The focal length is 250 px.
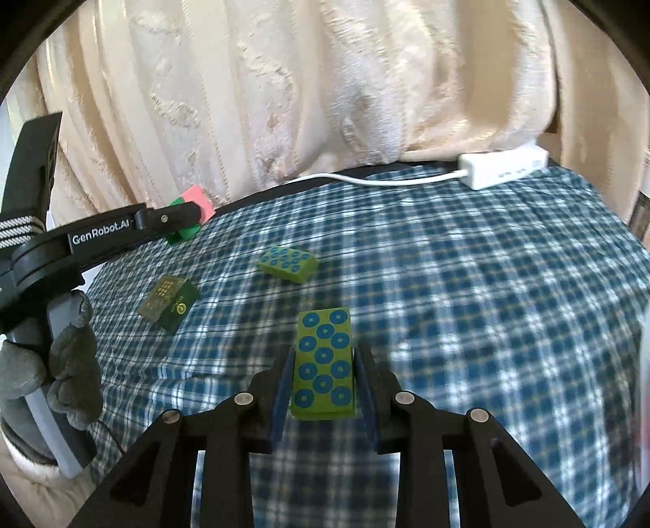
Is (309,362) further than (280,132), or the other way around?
(280,132)

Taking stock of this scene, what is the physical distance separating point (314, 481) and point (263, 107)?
447mm

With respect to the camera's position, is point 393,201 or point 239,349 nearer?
point 239,349

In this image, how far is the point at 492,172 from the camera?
259 mm

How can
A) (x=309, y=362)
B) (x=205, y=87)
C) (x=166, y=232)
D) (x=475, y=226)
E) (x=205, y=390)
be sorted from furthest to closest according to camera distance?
1. (x=205, y=87)
2. (x=475, y=226)
3. (x=205, y=390)
4. (x=166, y=232)
5. (x=309, y=362)

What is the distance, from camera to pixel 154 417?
0.176 metres

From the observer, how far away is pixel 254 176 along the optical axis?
0.403 meters

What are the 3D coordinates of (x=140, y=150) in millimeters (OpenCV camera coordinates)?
(-350, -256, 323)

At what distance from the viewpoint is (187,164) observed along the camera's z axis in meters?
0.374

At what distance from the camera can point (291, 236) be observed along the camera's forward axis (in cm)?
30.8

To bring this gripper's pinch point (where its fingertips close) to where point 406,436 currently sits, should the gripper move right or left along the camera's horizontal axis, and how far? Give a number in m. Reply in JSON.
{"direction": "right", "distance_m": 0.022}

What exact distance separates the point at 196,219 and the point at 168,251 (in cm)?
32.3

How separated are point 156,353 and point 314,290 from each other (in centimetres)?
20.1

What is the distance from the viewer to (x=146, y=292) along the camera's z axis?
336 millimetres

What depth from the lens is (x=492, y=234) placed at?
21.8 centimetres

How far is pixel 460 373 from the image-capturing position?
0.144m

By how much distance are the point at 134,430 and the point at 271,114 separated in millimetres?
454

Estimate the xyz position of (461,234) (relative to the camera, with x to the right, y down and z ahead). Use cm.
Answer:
(14.0, -5.4, 23.0)

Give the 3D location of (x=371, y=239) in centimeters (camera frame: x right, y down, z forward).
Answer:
(4.8, -4.9, 26.1)

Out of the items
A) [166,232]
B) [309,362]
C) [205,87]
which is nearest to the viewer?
[309,362]

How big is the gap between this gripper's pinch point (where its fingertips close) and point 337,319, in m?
0.020

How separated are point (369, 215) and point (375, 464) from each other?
0.261 metres

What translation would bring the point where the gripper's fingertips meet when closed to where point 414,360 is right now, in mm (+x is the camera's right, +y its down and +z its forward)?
(60, 15, 33)

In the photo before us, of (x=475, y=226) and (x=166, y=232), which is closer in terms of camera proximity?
(x=166, y=232)

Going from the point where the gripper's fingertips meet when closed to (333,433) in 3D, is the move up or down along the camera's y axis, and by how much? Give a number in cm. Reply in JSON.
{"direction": "down", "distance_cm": 6.0}

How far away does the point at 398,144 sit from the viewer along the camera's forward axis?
308 mm

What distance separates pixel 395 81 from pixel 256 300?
31.1cm
